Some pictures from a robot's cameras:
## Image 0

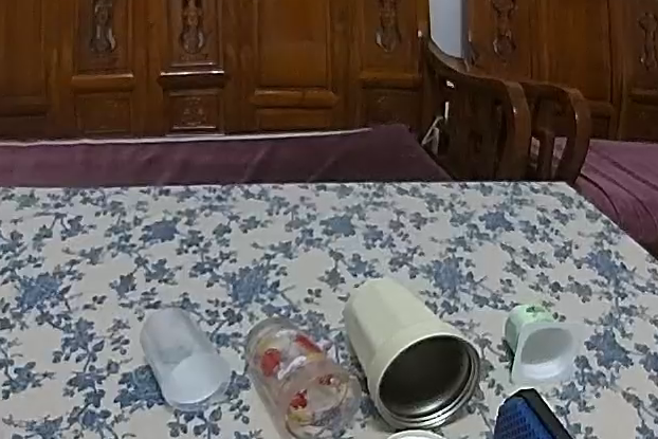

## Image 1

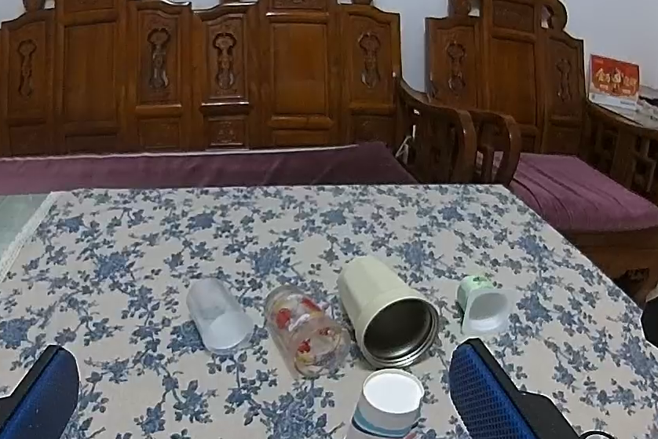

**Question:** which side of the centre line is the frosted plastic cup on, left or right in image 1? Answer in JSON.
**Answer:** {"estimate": "left"}

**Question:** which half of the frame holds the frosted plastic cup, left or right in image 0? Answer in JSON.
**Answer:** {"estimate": "left"}

